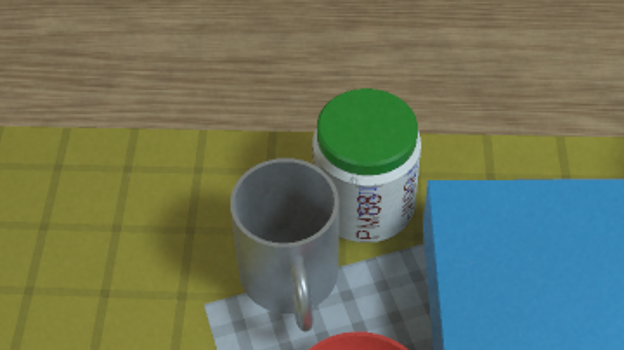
[request] Where along the depth axis is pixel [588, 345], counting from the camera, in cm? Roughly is fine.
[reply] 69
[request] Where along the depth axis is pixel [526, 241], counting from the camera, in cm? Roughly is fine.
[reply] 74
[request] Where along the depth axis is the mug located at [286, 215], counting from the camera, in cm? Roughly is fine.
[reply] 80
[request] Where along the depth axis is pixel [581, 122], counting from the camera, in cm? Roughly is fine.
[reply] 180
[request] Where along the depth axis is pixel [468, 295], counting from the camera, in cm? Roughly is fine.
[reply] 72
[request] Where along the depth axis is pixel [330, 139], counting from the camera, in cm? Roughly is fine.
[reply] 75
[request] how far away is pixel [175, 281] from the camera in this shot
Use cm. Roughly is fine.
[reply] 79
[request] Length of the straight line joining the mug located at [286, 215] and pixel [526, 241], in cm? Roughly is fine.
[reply] 17
